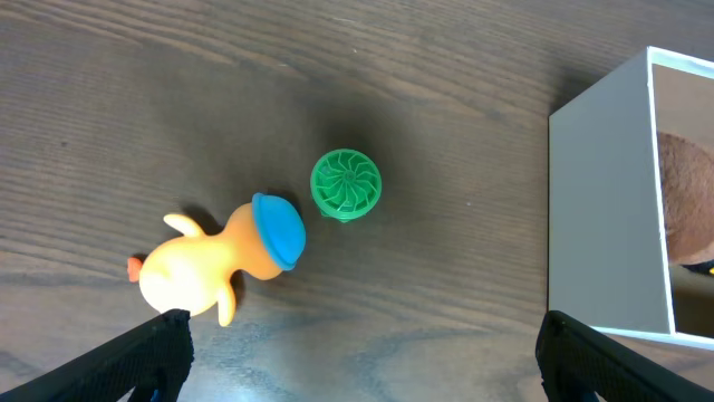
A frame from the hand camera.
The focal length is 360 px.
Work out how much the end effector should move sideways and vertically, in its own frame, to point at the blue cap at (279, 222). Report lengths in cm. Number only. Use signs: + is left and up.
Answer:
+5.0, -4.1
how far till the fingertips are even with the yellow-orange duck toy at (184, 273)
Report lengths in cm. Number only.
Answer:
9.9
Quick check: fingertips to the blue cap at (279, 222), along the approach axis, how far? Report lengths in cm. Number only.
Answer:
12.9
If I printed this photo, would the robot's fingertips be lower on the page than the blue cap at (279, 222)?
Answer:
yes
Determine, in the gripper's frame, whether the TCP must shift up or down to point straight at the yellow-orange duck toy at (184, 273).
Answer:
down
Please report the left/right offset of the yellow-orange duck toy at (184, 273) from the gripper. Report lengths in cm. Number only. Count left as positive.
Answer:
+10.1
